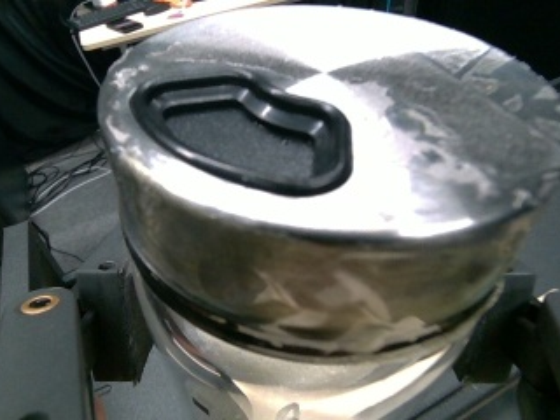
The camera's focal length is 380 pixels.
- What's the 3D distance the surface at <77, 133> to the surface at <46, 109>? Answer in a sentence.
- I get 0.18 m.
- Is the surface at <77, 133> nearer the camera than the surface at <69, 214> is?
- No.
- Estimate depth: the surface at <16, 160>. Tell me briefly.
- Close to 1.71 m.
